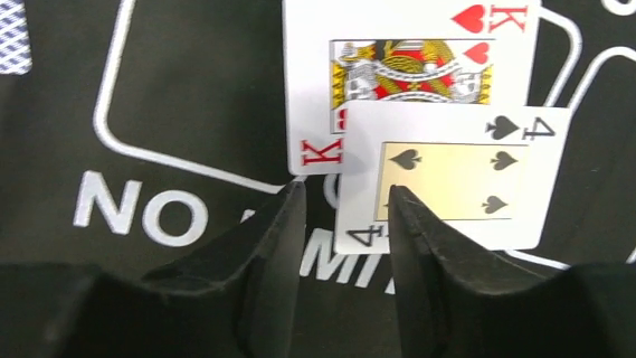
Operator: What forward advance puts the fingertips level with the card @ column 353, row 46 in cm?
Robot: roughly 3.5 centimeters
